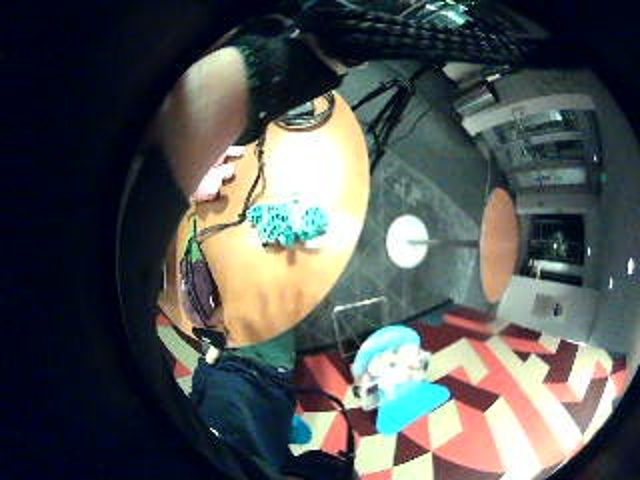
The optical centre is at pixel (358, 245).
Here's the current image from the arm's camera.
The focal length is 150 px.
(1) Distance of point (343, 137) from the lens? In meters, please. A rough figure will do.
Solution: 0.32
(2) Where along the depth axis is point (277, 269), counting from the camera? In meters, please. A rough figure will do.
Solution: 0.30
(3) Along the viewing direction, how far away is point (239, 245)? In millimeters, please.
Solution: 269
